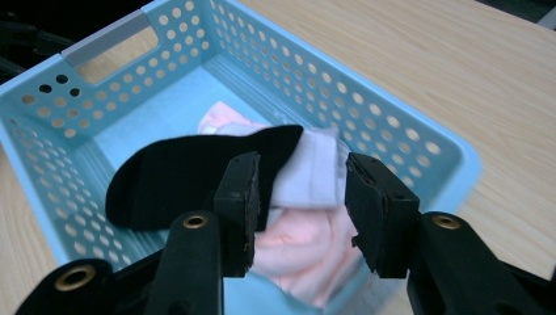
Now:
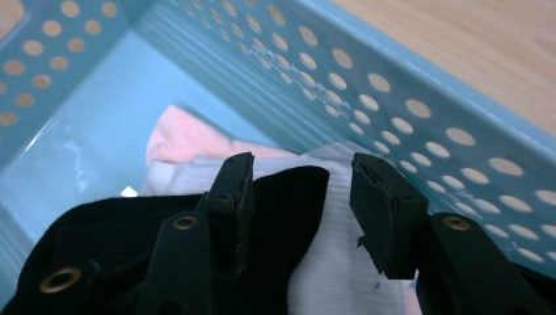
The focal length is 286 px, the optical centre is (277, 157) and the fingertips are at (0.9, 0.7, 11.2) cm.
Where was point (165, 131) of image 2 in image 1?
[213, 114]
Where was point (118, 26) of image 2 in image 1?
[195, 62]
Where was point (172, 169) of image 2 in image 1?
[215, 129]
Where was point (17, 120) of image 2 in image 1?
[127, 99]
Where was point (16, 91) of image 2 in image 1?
[135, 83]
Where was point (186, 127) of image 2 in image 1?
[227, 113]
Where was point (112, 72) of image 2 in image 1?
[185, 85]
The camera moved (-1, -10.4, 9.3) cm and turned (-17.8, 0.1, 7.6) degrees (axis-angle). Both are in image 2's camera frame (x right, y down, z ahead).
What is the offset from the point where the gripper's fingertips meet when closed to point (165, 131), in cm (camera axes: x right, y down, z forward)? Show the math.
Match in image 1: (213, 114)
Lens distortion: small
Corrected for the turn = (213, 114) rotated by (17.8, -0.1, -7.6) degrees = (194, 26)
Parallax in y = 26 - 131 = -105 px
Pixels from centre = 26 - 157 = -131 px
Depth = (focal length · move down - pixels from centre · move ahead) / parallax = (286 · (-10.4) - (-131) · 9.3) / (-105) = (-2974.4 - (-1218.3)) / (-105) = -1756.1 / (-105) = 16.7 cm
Right of the camera = (x - centre x) · depth / focal length = (165 - 277) · 16.7 / 286 = -6.5 cm
Down from the camera = (y - centre y) · depth / focal length = (131 - 157) · 16.7 / 286 = -1.5 cm
From the fingertips = (right, down, depth) - fingertips = (-6.5, -1.5, 16.7) - (0.9, 0.7, 11.2) = (-7.4, -2.2, 5.5) cm
Is that point where the fingertips would close? no
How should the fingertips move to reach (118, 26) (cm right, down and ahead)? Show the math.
Match in image 1: (195, 62)
Lens distortion: small
Corrected for the turn = (195, 62) rotated by (17.8, -0.1, -7.6) degrees = (160, -37)
Parallax in y = -37 - 26 = -63 px
Pixels from centre = -37 - 157 = -194 px
Depth = (focal length · move down - pixels from centre · move ahead) / parallax = (286 · (-10.4) - (-194) · 9.3) / (-63) = (-2974.4 - (-1804.2)) / (-63) = -1170.2 / (-63) = 18.6 cm
Right of the camera = (x - centre x) · depth / focal length = (118 - 277) · 18.6 / 286 = -10.3 cm
Down from the camera = (y - centre y) · depth / focal length = (26 - 157) · 18.6 / 286 = -8.5 cm
From the fingertips = (right, down, depth) - fingertips = (-10.3, -8.5, 18.6) - (0.9, 0.7, 11.2) = (-11.2, -9.2, 7.4) cm
Is that point where the fingertips would close? no
